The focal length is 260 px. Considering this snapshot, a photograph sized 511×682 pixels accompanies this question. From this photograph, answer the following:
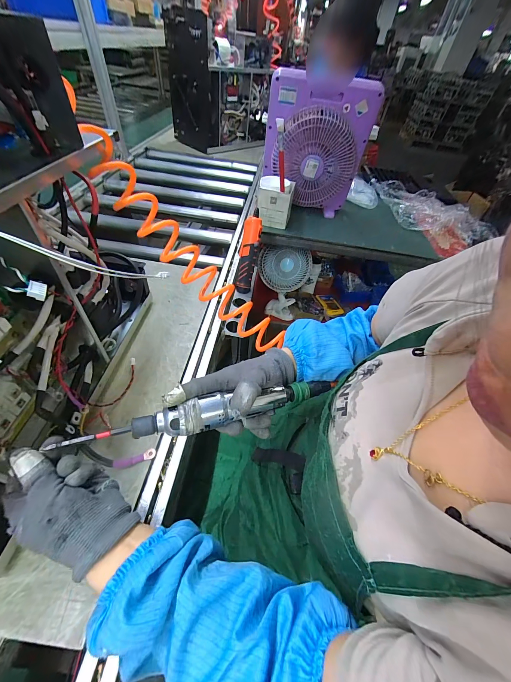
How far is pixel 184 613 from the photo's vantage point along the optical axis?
20.6 centimetres

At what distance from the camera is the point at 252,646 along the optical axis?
19.4cm

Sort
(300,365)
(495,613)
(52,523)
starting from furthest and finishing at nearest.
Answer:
1. (300,365)
2. (52,523)
3. (495,613)

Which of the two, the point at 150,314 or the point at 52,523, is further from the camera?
the point at 150,314

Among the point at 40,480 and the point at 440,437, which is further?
the point at 40,480

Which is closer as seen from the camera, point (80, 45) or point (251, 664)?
point (251, 664)

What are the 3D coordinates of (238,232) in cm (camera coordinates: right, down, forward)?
(-5.8, -36.5, 87.0)

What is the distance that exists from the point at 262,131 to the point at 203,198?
2.589 ft

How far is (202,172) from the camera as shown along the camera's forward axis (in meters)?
1.22

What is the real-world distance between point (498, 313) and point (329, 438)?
211mm

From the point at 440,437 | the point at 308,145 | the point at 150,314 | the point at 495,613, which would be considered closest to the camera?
the point at 495,613

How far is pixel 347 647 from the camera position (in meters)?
0.17

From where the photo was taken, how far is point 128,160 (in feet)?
3.87

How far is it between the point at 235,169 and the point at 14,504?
4.765 feet

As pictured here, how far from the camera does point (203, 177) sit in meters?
1.19

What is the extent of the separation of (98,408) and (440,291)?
0.50 m

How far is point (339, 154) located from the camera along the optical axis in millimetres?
812

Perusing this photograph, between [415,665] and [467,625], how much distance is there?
4.8 cm

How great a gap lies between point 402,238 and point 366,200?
0.937 feet

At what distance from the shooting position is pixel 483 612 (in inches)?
5.06

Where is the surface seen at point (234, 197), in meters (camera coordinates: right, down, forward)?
(-0.085, -0.584, 1.055)

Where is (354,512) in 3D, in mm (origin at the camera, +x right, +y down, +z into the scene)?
(81, 140, 211)

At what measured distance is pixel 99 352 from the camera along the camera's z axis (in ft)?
1.50
